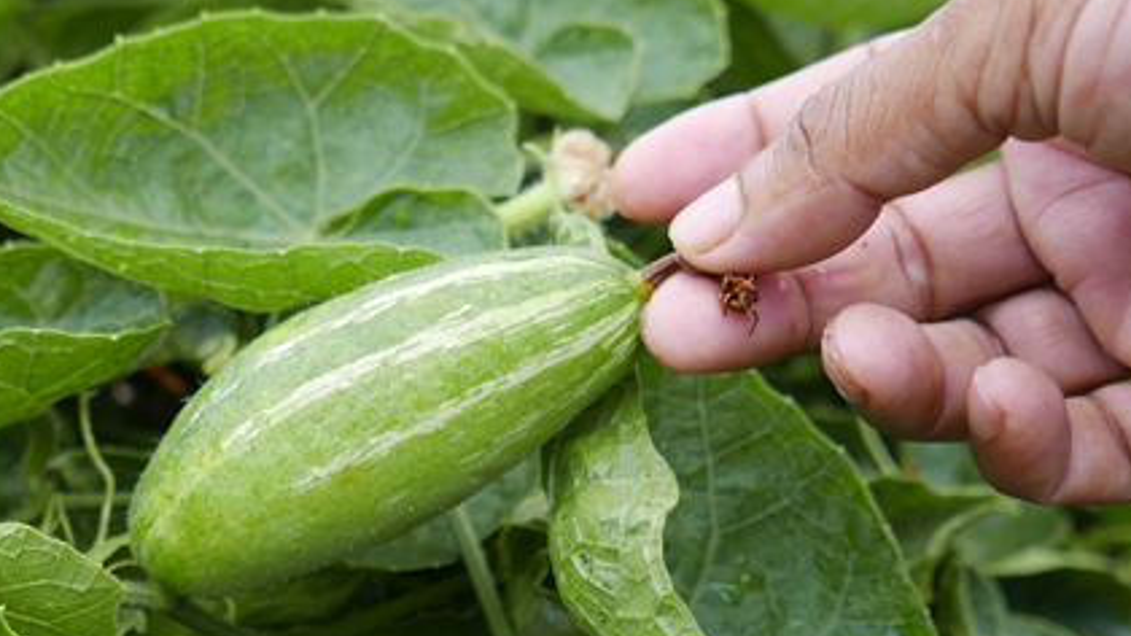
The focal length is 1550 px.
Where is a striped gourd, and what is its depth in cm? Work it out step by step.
Pixel: (381, 416)
Edge pixels: (133, 545), (628, 281)
Apparent size = sqrt((628 - 133)^2 + (545 - 281)^2) = 561 px
Actual size: about 7.8 cm
Distance from the camera = focal length * actual size / apparent size = 1550 * 7.8 / 561 = 21.6 cm
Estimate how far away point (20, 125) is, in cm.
26.0
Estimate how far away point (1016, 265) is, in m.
0.269
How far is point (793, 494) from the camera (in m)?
0.271
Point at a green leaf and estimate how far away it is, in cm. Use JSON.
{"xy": [230, 154], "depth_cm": 28.5}
